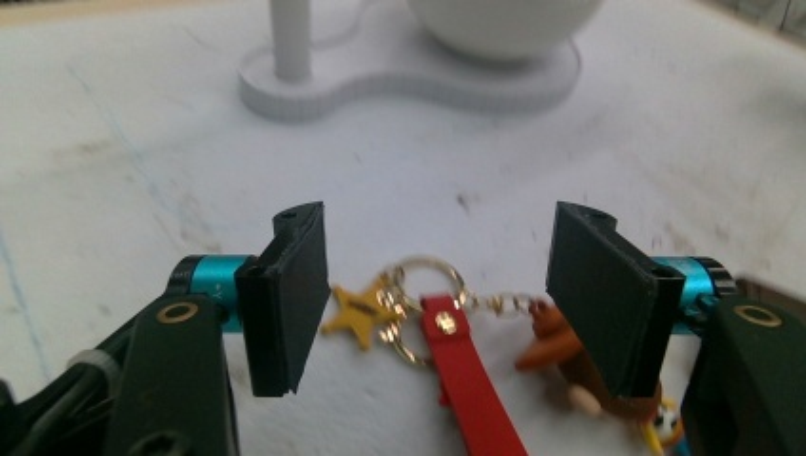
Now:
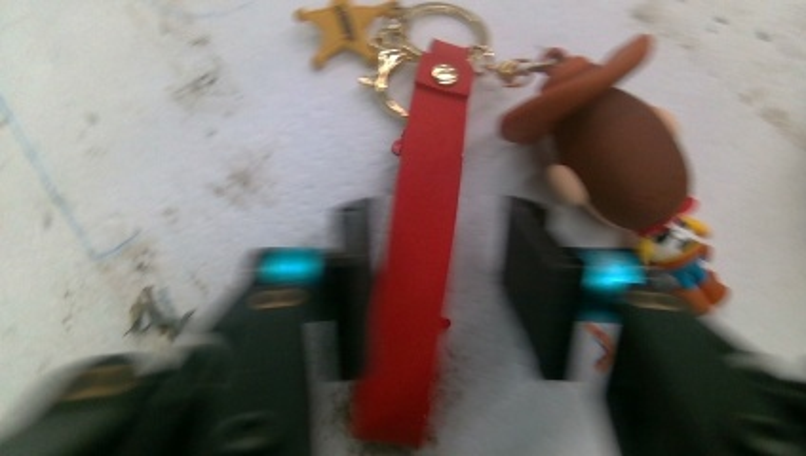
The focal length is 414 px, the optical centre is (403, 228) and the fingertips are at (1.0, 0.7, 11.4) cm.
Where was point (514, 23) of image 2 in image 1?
[462, 251]
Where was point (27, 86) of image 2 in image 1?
[49, 276]
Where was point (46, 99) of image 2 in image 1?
[62, 290]
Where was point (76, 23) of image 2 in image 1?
[107, 223]
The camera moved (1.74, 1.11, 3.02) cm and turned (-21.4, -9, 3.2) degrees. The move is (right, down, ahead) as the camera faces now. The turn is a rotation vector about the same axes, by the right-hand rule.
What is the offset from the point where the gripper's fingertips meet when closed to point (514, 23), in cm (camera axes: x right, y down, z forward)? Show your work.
Same point in image 1: (462, 251)
Lens distortion: small
Without the rotation = (462, 251) rotated by (21.4, 9, -3.2) degrees = (533, 84)
Disparity in y = 84 − 23 = 61 px
Pixels from centre = 84 − 228 = -144 px
Depth = (focal length × move down − pixels from centre × move ahead) / disparity = (414 × 1.11 − (-144) × 3.02) / 61 = (459.54 − (-434.88)) / 61 = 894.42 / 61 = 14.7 cm
Right of the camera = (x − centre x) × depth / focal length = (514 − 403) × 14.7 / 414 = 3.9 cm
Down from the camera = (y − centre y) × depth / focal length = (23 − 228) × 14.7 / 414 = -7.3 cm
From the fingertips = (right, down, depth) − fingertips = (3.9, -7.3, 14.7) − (1.0, 0.7, 11.4) = (2.9, -8.0, 3.3) cm
Would closing now pinch that exact spot? no
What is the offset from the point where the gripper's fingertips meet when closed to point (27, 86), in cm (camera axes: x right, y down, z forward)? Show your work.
Same point in image 1: (49, 276)
Lens distortion: small
Without the rotation = (49, 276) rotated by (21.4, 9, -3.2) degrees = (143, 138)
Disparity in x = 143 − 27 = 116 px
Pixels from centre = 143 − 403 = -260 px
Depth = (focal length × move right − pixels from centre × move ahead) / disparity = (414 × 1.74 − (-260) × 3.02) / 116 = (720.36 − (-785.2)) / 116 = 1505.56 / 116 = 13.0 cm
Right of the camera = (x − centre x) × depth / focal length = (27 − 403) × 13.0 / 414 = -11.8 cm
Down from the camera = (y − centre y) × depth / focal length = (86 − 228) × 13.0 / 414 = -4.5 cm
From the fingertips = (right, down, depth) − fingertips = (-11.8, -4.5, 13.0) − (1.0, 0.7, 11.4) = (-12.8, -5.2, 1.6) cm
Would closing now pinch that exact spot? no
